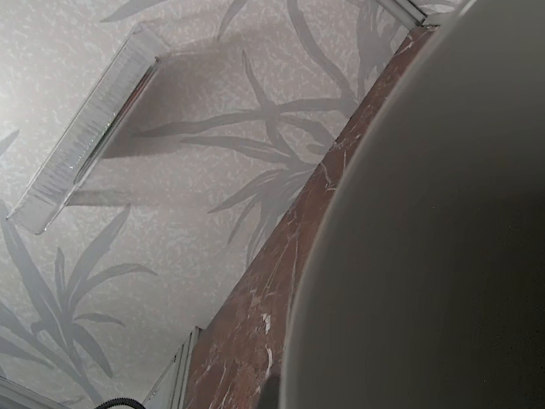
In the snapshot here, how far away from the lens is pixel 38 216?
0.749m

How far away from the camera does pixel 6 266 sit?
909 millimetres

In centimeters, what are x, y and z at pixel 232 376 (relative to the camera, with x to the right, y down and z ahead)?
(-5.1, 21.9, 65.3)

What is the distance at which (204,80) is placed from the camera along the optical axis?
80.5 cm

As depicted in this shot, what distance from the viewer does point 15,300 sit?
933 millimetres

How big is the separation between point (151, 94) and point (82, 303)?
42.2 cm

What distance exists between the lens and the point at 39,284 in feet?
3.034

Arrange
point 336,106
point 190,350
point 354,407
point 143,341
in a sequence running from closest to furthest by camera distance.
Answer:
point 354,407
point 336,106
point 190,350
point 143,341

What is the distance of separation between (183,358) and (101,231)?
0.938 ft

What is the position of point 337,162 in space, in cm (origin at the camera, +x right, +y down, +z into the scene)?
(11.0, -6.8, 71.9)

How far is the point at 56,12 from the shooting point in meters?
0.752

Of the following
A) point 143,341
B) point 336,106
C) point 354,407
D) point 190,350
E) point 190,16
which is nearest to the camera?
point 354,407

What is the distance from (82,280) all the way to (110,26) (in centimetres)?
46.5

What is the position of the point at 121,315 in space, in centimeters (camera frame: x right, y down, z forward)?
(-30.2, 20.4, 95.9)

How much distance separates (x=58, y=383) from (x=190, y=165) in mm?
518

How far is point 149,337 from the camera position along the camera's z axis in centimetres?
98.0

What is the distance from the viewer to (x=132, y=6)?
75.4cm

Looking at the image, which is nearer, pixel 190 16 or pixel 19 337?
pixel 190 16

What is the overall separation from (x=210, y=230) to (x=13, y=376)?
489mm

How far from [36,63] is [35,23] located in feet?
0.207

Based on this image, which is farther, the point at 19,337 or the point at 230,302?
the point at 19,337

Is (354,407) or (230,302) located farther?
(230,302)

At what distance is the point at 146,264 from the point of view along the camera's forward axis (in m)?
0.924
